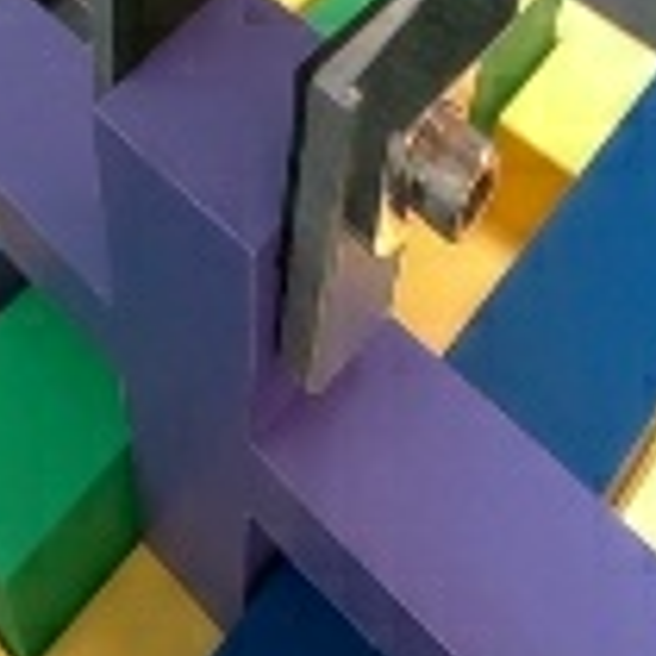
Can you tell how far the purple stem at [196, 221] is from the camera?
13.1 centimeters.
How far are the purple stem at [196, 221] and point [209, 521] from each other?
5.9 centimeters.
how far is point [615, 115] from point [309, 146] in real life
18.6 centimeters.
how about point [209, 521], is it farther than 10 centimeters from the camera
Yes.
